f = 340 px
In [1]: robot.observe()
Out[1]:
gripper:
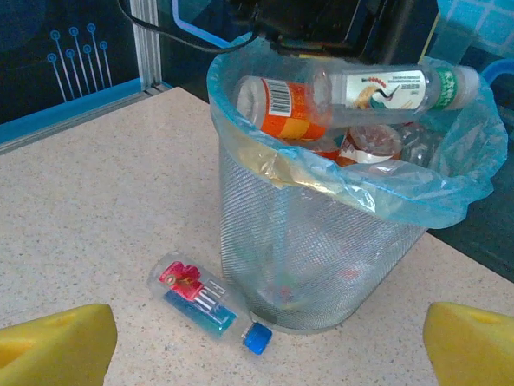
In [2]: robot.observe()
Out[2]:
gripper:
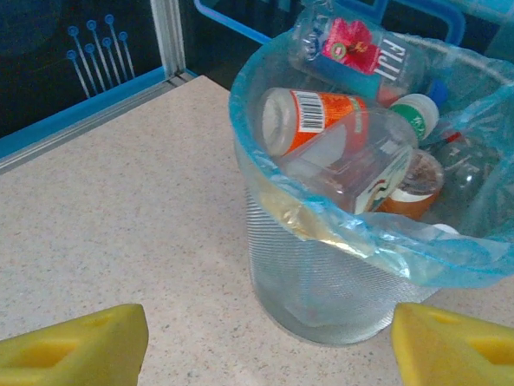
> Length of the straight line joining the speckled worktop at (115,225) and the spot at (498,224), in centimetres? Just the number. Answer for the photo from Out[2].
47.6
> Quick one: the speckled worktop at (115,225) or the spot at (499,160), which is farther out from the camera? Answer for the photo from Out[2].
speckled worktop at (115,225)
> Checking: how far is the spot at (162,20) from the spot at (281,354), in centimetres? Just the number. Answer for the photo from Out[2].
68.3
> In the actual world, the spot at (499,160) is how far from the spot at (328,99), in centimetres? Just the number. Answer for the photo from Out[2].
14.6
